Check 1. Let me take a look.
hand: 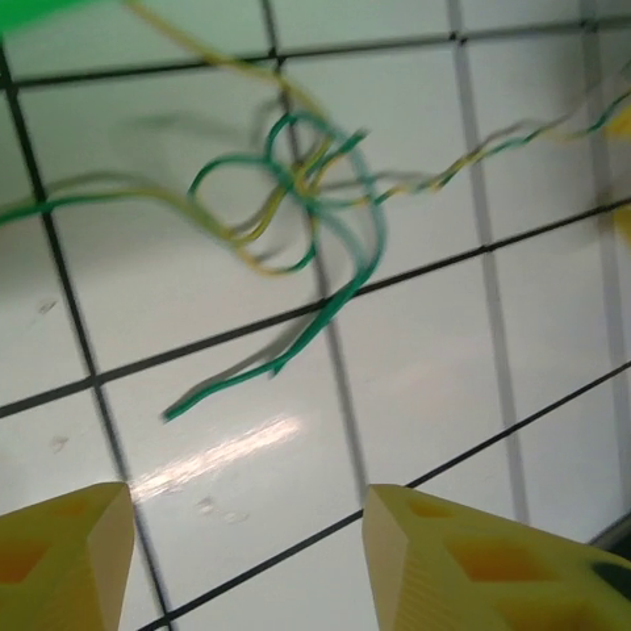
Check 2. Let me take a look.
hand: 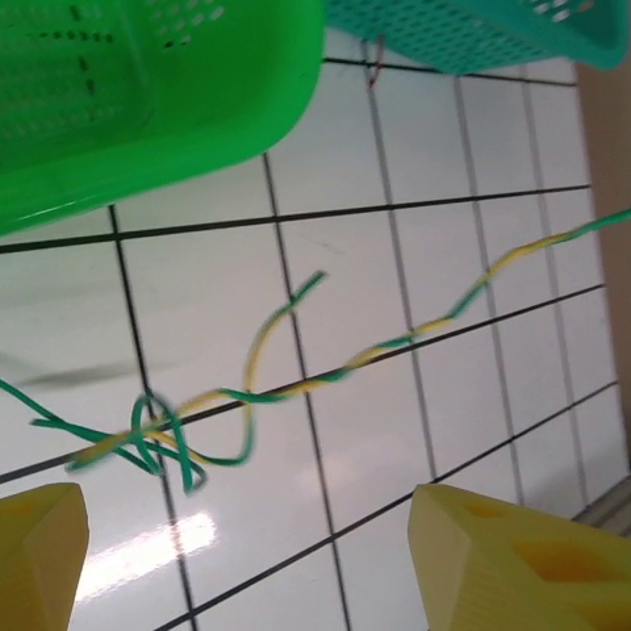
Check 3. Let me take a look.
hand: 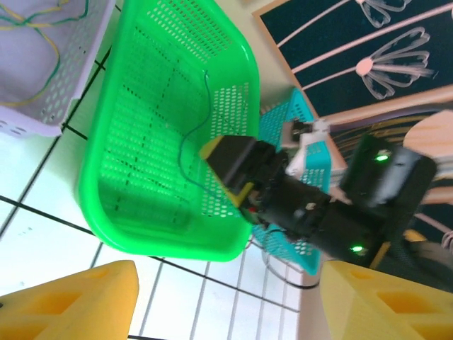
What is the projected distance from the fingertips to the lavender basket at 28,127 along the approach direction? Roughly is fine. 0.14 metres or so.
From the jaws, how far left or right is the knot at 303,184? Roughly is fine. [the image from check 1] Maybe 0.02 metres right.
